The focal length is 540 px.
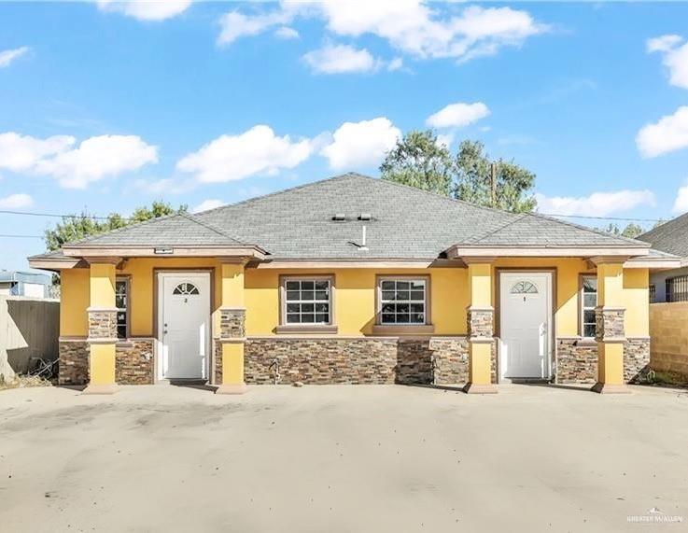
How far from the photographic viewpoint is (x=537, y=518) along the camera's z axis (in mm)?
4781

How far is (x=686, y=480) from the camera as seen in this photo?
19.1 ft

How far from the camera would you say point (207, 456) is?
265 inches

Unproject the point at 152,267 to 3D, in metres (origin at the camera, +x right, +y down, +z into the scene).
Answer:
(-4.36, 0.02, 12.39)

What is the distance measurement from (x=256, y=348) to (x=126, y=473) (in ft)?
21.0

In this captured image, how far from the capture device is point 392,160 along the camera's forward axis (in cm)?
4188

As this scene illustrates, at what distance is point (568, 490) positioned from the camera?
550cm

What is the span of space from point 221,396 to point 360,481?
5.81 meters

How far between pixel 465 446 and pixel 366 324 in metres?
5.60

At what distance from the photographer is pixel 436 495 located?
5363mm

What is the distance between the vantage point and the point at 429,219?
573 inches

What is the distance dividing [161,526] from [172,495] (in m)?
0.77

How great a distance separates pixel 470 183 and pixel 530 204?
16.3 feet

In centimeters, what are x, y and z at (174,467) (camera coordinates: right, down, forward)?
(-197, 233, 631)

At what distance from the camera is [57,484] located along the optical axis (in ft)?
18.8

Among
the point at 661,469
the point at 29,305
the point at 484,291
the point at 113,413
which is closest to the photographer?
the point at 661,469

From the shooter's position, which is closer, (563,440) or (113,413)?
(563,440)

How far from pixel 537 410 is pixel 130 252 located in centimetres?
846

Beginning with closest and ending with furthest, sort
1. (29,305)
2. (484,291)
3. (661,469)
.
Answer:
1. (661,469)
2. (484,291)
3. (29,305)

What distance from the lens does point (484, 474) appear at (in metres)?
5.99

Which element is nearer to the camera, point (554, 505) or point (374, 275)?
point (554, 505)

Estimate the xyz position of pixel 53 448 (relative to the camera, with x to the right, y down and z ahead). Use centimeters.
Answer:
(-383, 240, 716)

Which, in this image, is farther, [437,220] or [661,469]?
[437,220]
